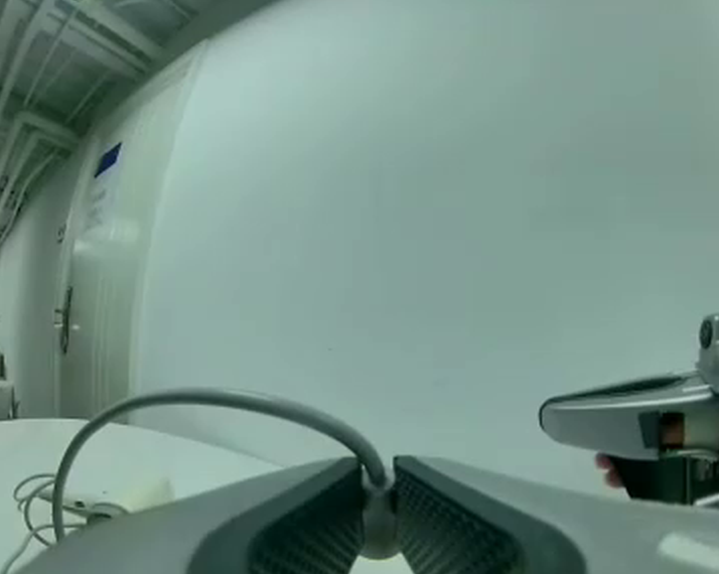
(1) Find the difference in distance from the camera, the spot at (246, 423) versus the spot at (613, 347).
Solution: 23.5 centimeters.
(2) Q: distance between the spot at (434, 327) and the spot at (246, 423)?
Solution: Best guess: 43.3 centimeters.
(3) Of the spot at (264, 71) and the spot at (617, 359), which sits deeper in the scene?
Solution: The spot at (264, 71), I'd say.
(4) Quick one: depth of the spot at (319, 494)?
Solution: Roughly 7.6 centimeters.
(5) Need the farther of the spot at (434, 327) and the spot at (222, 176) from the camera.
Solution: The farther one is the spot at (222, 176).
